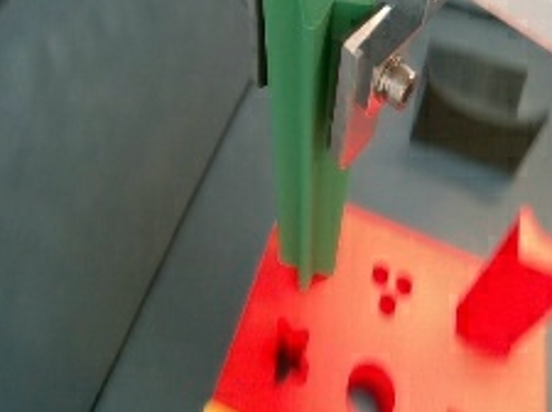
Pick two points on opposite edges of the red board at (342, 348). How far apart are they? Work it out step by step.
Real size: about 24.4 cm
Opposite edges: (231, 348), (543, 348)
Size in the image = 543 - 231 = 312 px
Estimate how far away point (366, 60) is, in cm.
11.2
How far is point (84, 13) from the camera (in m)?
0.35
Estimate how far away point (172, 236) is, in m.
0.40
